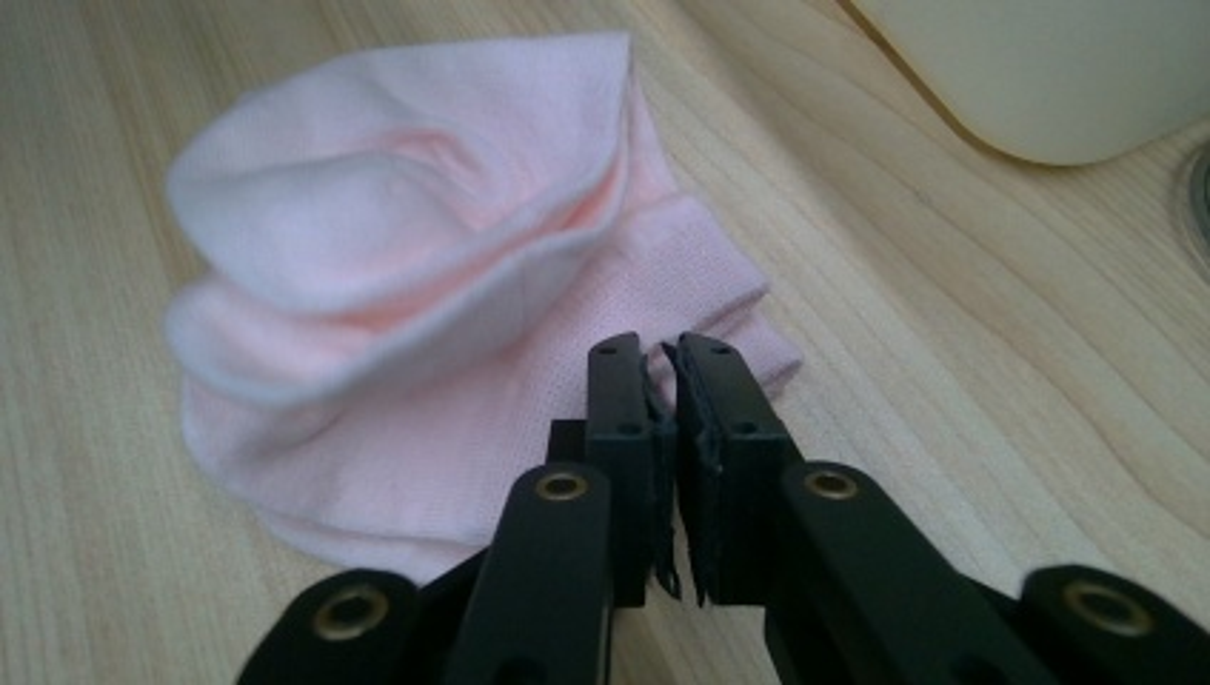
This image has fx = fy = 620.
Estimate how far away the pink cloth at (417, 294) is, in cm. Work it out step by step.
True span ≈ 9.1 cm
Endpoints: (183, 423), (663, 159)
Apparent span = sqrt((663 - 183)^2 + (423 - 159)^2) = 548 px
Depth = focal length * true span / apparent span = 620 * 9.1 / 548 = 10.3 cm
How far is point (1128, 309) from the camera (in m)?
0.129
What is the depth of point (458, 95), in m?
0.119
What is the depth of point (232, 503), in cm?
10.9
